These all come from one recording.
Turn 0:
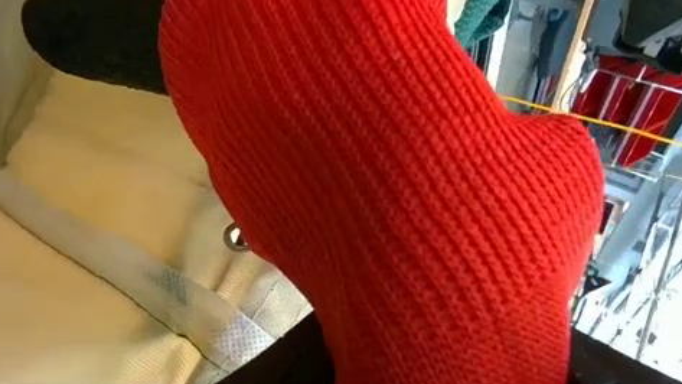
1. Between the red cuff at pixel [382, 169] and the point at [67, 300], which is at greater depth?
the point at [67, 300]
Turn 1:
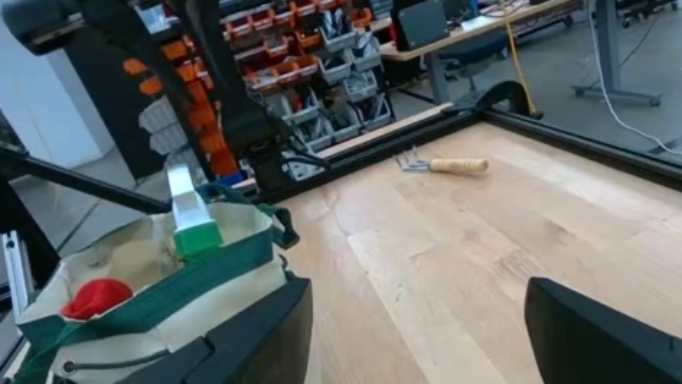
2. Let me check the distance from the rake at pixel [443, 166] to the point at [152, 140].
2499 millimetres
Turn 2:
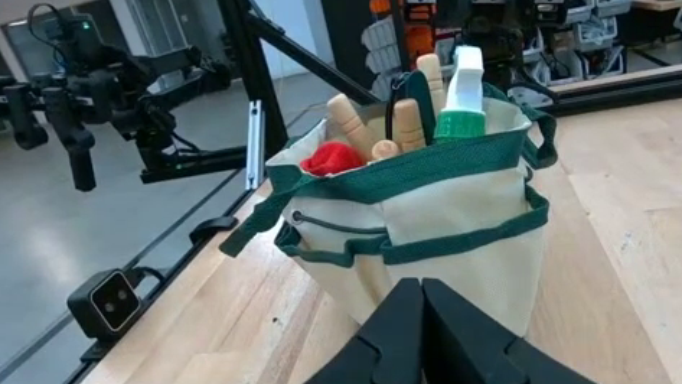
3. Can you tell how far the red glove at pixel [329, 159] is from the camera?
304 millimetres
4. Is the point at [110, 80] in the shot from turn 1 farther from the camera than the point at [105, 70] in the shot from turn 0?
yes
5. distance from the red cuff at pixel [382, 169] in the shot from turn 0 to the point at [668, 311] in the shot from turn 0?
5360 millimetres
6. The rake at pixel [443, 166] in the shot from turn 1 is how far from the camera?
636 millimetres
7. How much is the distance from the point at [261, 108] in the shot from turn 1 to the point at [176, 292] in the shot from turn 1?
465 millimetres
